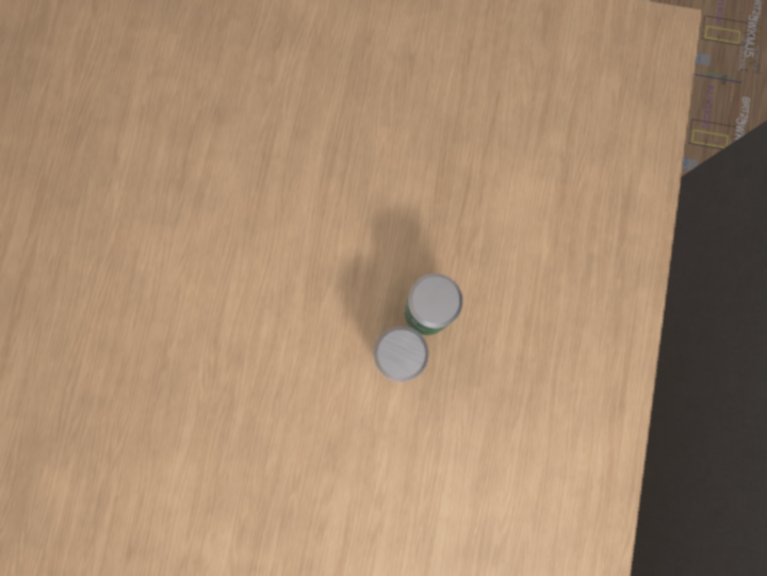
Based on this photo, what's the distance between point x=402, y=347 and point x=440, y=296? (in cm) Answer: 6cm
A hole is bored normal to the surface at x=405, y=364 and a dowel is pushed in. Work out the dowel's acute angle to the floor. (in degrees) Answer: 90°
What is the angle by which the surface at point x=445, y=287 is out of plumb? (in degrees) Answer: 89°
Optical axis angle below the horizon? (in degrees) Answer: 83°
